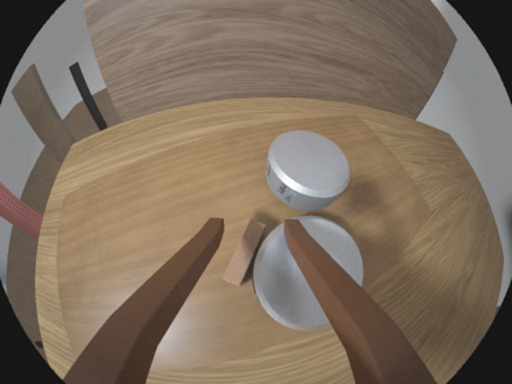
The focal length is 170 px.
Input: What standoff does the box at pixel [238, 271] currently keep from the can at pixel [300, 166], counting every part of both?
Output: 3.4 cm
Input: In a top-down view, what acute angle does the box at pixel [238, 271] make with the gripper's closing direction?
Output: 69°
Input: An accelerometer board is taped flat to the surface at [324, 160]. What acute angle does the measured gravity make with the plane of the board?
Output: 90°
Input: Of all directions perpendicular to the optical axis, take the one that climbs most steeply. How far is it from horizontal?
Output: 31°
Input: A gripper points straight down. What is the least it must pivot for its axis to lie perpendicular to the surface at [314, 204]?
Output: 90°
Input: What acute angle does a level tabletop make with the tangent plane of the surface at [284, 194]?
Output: 90°
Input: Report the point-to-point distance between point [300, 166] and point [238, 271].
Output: 9.9 cm
